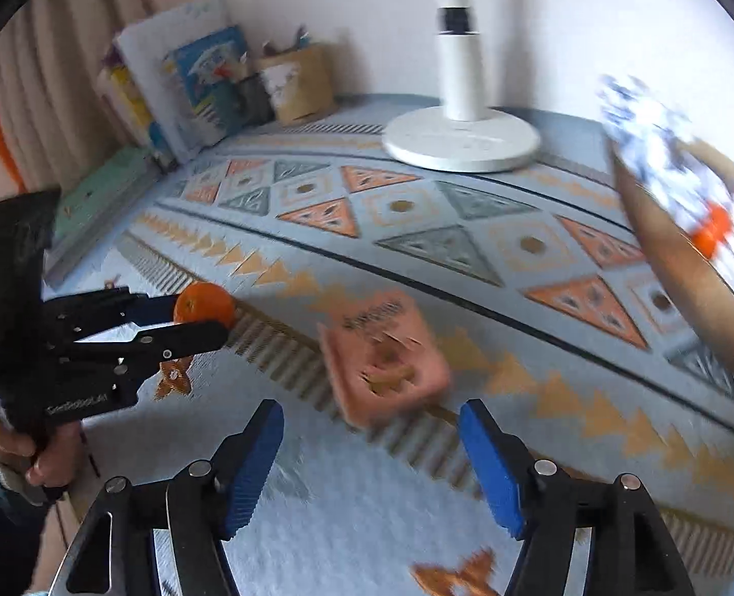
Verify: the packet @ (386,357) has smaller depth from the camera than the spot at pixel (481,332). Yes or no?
Yes.
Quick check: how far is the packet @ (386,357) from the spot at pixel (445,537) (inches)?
3.2 in.
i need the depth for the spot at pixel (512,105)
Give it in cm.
30.2 cm.
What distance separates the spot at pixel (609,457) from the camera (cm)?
9.7 cm.
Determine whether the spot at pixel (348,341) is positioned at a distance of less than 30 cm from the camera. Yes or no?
Yes.
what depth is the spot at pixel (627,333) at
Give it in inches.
5.2 in.
